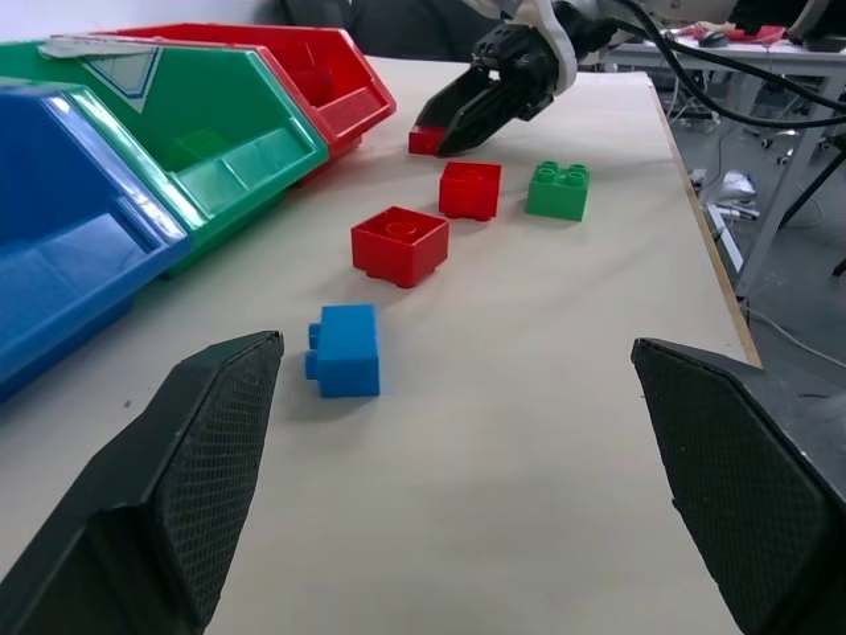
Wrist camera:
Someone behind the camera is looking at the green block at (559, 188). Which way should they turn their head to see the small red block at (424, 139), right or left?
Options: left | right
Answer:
left
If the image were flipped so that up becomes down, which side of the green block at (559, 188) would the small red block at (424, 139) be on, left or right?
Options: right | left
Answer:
left
